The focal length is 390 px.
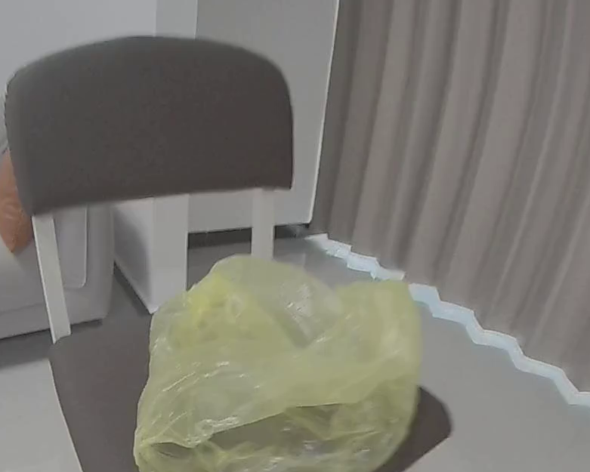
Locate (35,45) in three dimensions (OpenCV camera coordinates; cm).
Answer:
(-96.8, -82.2, 132.9)

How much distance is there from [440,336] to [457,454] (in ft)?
2.16

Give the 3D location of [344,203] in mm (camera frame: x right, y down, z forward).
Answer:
(273, -182, 2231)

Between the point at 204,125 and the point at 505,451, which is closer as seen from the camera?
the point at 204,125

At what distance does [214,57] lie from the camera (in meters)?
0.50

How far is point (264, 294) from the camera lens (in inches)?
16.05

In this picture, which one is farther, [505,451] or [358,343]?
[505,451]

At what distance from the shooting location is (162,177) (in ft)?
1.60

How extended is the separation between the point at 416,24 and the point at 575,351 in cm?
153.8

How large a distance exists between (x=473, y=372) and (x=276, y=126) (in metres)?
1.15

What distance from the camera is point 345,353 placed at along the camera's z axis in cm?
33.3

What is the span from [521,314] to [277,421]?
5.078 ft

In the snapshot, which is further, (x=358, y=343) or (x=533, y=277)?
(x=533, y=277)

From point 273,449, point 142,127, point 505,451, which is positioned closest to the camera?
point 273,449

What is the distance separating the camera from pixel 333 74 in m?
2.21

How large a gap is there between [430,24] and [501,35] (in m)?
0.33

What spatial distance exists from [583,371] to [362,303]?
1368 mm

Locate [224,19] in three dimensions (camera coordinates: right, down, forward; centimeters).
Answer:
(-29.2, -103.6, 178.9)

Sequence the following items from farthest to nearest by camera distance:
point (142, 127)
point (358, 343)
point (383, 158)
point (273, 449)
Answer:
point (383, 158) → point (142, 127) → point (358, 343) → point (273, 449)

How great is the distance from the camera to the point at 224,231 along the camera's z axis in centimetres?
210.1

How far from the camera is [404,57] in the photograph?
6.099 ft

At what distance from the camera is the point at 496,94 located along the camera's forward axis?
4.954ft

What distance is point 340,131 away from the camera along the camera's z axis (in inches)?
87.87
